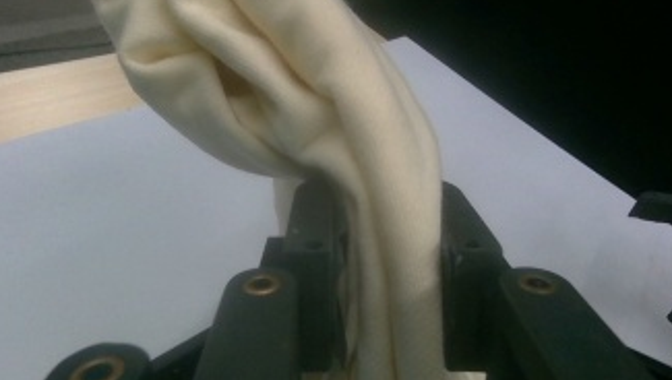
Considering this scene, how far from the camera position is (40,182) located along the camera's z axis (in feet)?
0.927

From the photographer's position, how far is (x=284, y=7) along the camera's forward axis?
8.5 centimetres

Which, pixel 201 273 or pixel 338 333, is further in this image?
pixel 201 273

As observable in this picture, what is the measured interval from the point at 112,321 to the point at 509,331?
0.776 feet

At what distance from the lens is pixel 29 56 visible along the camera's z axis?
4.337 ft

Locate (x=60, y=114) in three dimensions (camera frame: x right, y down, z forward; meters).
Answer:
(-0.215, -0.059, 0.346)

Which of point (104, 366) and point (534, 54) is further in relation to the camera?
point (534, 54)

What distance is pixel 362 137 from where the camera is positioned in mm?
86

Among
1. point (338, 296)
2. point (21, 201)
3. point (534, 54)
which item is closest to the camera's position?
point (338, 296)

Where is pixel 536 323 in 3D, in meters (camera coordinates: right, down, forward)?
(0.027, 0.018, 0.061)

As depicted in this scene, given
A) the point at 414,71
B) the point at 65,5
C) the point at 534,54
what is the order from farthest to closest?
the point at 65,5 > the point at 534,54 > the point at 414,71

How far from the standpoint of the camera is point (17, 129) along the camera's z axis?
32.3 centimetres

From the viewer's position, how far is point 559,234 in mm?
425

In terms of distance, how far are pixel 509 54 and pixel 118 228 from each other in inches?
37.87

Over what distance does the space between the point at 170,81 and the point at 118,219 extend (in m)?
0.222

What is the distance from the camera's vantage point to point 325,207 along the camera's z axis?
0.090 metres

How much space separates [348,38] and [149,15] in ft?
0.135

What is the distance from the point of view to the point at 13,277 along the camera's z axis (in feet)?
0.790

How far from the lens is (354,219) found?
3.54 inches

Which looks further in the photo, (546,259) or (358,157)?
(546,259)

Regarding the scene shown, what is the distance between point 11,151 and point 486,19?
1.003 m

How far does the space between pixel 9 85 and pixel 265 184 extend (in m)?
0.220

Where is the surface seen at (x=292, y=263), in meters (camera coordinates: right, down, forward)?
(-0.007, 0.012, 0.077)
